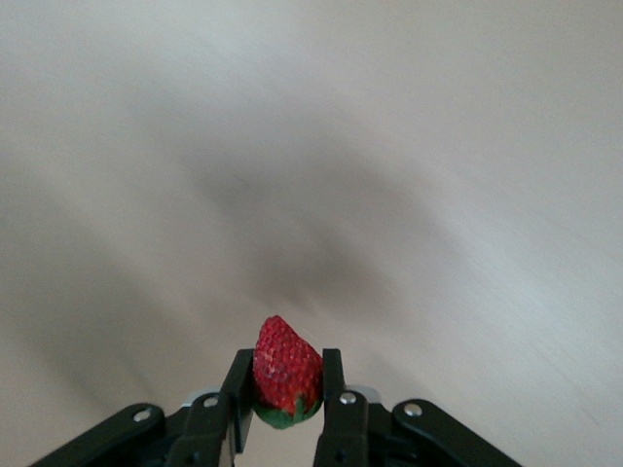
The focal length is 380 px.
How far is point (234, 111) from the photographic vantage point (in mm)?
230

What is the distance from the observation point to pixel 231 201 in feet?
0.77

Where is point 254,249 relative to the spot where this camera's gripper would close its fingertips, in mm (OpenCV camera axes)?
(-26, -51, 69)

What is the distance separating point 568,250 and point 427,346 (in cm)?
9.1

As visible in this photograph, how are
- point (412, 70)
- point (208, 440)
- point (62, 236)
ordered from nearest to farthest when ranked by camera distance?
point (208, 440), point (412, 70), point (62, 236)

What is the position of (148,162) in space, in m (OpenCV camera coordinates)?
(-0.108, -0.047, 0.244)

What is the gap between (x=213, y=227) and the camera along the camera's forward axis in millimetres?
237

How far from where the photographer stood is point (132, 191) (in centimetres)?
24.6

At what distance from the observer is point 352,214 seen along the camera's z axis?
0.720ft

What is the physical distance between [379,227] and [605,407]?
0.497 feet

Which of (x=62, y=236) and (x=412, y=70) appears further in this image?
(x=62, y=236)

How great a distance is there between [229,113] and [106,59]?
0.314 feet

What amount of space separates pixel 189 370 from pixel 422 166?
0.19 m

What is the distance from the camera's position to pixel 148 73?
9.47 inches

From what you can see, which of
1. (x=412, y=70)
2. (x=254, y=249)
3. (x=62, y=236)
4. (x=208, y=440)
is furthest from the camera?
(x=62, y=236)

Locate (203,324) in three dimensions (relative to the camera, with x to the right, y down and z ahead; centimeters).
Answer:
(-7.0, 5.7, 24.0)

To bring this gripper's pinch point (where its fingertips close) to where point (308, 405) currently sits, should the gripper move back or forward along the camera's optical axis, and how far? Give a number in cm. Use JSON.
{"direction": "back", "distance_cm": 3.2}

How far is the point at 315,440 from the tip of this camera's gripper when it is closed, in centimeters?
9.6

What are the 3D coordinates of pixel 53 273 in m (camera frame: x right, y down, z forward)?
(-0.183, 0.027, 0.262)

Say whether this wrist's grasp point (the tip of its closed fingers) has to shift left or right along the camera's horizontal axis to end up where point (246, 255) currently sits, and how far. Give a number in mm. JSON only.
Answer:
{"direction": "left", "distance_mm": 31}

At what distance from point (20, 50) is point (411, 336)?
327mm

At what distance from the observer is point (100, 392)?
25.2cm

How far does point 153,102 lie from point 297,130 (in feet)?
0.32

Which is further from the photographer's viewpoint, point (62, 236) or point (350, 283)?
point (62, 236)

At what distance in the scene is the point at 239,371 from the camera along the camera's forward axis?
0.14 m

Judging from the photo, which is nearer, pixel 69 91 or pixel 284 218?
pixel 284 218

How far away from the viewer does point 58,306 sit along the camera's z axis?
26.2cm
